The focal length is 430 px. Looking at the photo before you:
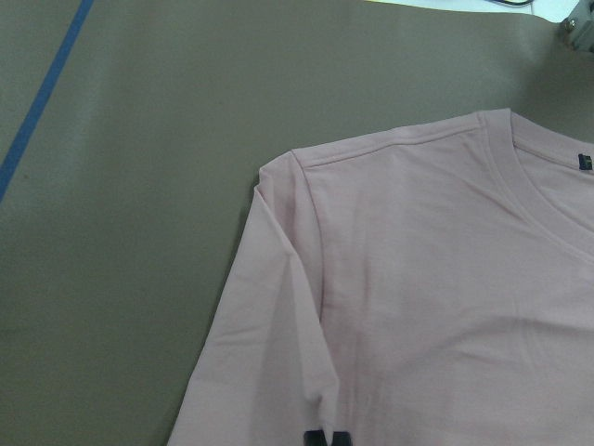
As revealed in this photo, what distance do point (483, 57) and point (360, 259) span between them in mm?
189

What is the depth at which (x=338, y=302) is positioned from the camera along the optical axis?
0.24 m

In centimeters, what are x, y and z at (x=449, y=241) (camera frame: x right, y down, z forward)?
(9.2, 0.9, 26.1)

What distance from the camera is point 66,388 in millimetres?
223

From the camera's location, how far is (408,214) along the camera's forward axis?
0.878 feet

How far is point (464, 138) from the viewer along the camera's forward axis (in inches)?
11.44

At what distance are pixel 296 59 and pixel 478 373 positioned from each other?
0.782ft

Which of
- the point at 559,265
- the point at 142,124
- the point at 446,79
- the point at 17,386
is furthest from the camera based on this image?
the point at 446,79

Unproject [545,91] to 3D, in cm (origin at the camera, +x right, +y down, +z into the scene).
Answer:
(17.8, -9.6, 30.9)

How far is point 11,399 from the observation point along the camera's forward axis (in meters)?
0.22

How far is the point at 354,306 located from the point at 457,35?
226mm

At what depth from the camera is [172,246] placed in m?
0.26

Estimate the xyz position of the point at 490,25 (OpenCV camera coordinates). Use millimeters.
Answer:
(149, -154, 332)

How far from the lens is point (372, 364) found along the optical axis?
23.2cm

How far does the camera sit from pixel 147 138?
0.28 m

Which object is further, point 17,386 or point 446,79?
point 446,79

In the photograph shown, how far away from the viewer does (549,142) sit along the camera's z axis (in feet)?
0.95

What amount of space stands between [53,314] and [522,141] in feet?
1.01

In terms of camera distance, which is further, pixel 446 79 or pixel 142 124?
pixel 446 79

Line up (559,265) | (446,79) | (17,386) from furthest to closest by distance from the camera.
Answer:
(446,79) → (559,265) → (17,386)

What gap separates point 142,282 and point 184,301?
0.03 metres

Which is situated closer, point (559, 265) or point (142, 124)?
point (559, 265)

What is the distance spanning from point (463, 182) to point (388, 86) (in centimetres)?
8.8
